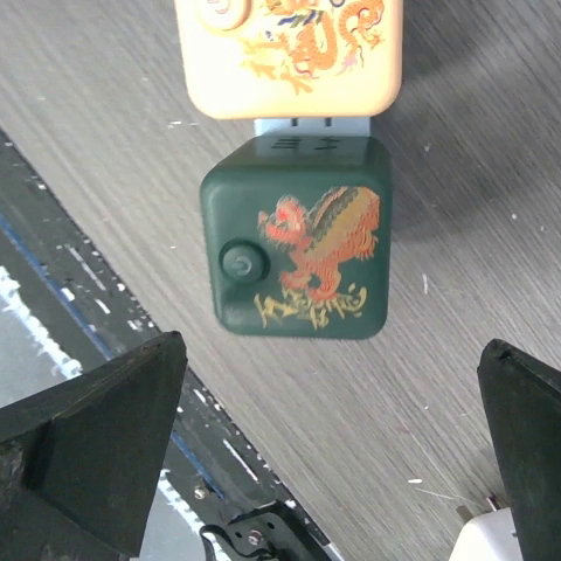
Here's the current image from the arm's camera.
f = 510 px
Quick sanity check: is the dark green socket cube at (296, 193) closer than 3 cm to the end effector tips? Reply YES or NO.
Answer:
NO
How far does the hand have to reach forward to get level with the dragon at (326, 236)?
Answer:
~21 mm
